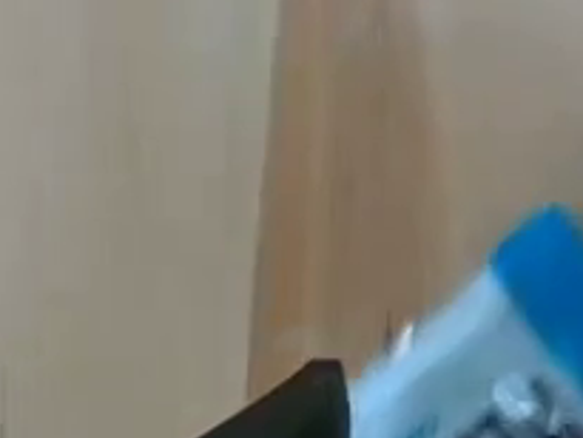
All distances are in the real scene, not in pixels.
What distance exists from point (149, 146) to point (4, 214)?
0.88 inches

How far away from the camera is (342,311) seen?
0.131 meters

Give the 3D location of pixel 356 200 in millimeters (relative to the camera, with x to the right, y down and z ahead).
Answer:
(10, -3, 129)

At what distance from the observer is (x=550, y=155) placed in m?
0.124

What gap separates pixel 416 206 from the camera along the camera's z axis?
0.419ft

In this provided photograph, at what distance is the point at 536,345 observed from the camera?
0.120 metres

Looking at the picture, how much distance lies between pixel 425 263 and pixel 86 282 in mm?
47

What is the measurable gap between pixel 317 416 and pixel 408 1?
0.202ft

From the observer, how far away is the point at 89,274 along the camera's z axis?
0.445 feet

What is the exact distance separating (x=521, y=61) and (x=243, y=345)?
0.183 feet

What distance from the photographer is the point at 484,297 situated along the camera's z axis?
12.2 cm

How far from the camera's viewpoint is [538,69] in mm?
123

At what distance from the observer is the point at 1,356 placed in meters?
0.139

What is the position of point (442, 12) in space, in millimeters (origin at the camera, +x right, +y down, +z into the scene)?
(21, -28, 124)

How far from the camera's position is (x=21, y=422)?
13.9cm

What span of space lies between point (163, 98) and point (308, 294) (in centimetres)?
3.3

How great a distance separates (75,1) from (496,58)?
57mm

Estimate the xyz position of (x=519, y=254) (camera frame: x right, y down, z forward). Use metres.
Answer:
(0.030, 0.005, 0.120)
